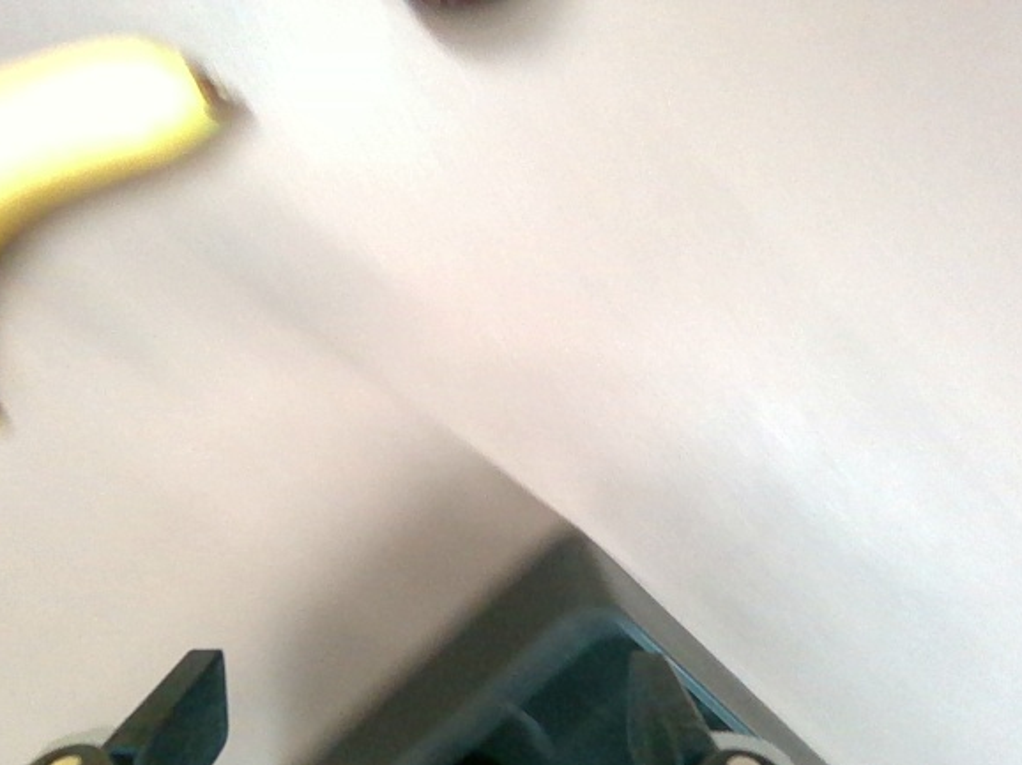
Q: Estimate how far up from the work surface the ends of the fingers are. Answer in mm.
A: The tips are 155 mm up.
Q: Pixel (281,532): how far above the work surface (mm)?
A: It's 0 mm up.
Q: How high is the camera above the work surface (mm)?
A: The camera is at 299 mm.
